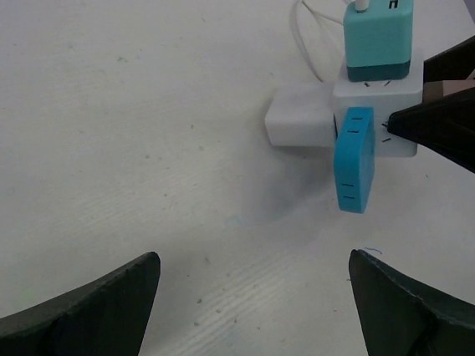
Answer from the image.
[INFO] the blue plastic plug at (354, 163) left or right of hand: right
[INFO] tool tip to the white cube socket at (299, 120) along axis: 5.4 in
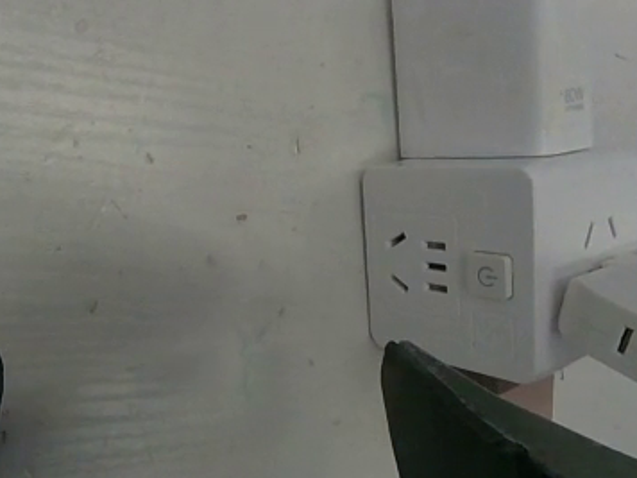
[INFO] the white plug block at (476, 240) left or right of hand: right
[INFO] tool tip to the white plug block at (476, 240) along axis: 1.8 in
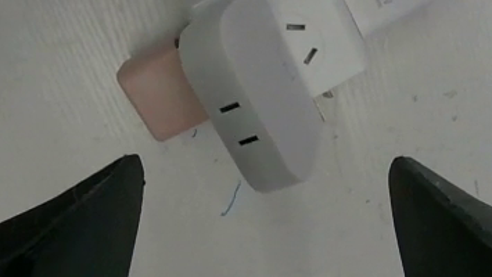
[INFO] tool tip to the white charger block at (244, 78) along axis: 1.1 in
